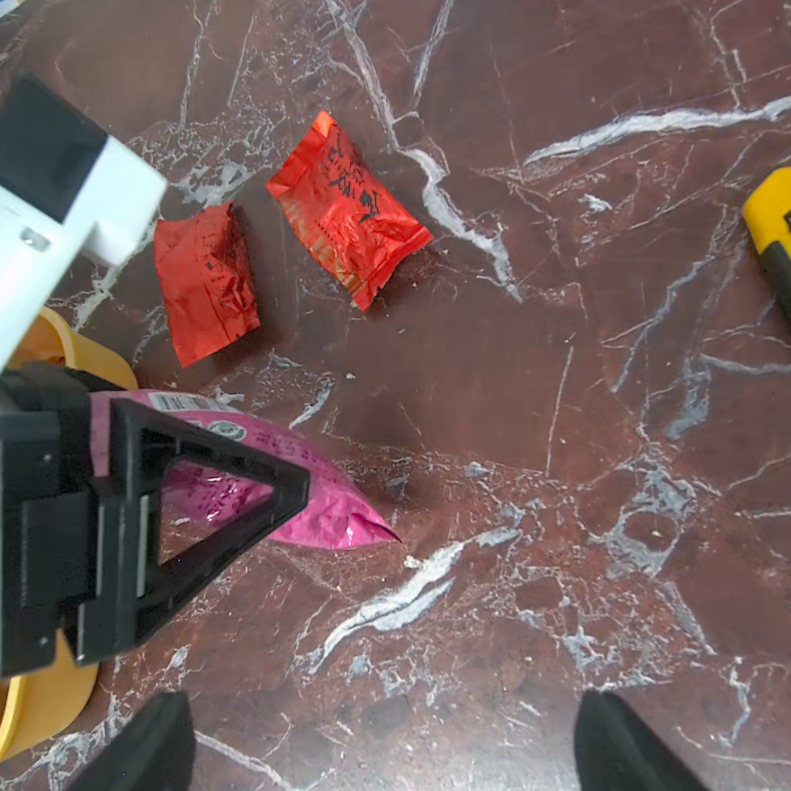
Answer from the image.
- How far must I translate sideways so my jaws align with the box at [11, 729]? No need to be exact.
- 18 cm to the left, more or less.
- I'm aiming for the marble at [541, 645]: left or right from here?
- I'd say right.
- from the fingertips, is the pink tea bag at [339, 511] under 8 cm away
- No.
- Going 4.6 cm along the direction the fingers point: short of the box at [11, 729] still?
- Yes.
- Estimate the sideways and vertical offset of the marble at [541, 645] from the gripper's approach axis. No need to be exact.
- The sideways and vertical offset from the gripper's axis to the marble at [541, 645] is 7 cm to the right and 12 cm down.
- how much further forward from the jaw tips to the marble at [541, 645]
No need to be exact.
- The marble at [541, 645]: 12 cm.
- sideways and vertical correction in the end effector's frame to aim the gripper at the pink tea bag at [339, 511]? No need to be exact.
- Move 2 cm to the left and 5 cm down.
